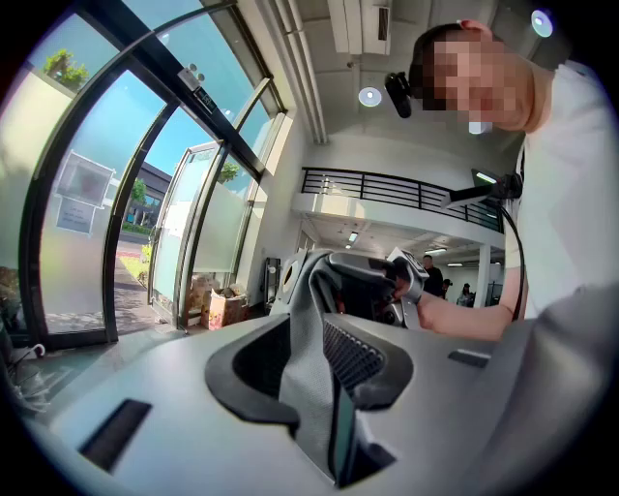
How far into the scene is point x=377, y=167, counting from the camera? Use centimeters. The depth is 295 cm.
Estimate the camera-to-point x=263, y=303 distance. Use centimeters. Around 267 cm.
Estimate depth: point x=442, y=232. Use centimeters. Around 257 cm.
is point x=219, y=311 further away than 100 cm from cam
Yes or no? yes
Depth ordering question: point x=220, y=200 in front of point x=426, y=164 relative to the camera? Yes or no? yes
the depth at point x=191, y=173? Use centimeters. Its depth is about 142 cm.
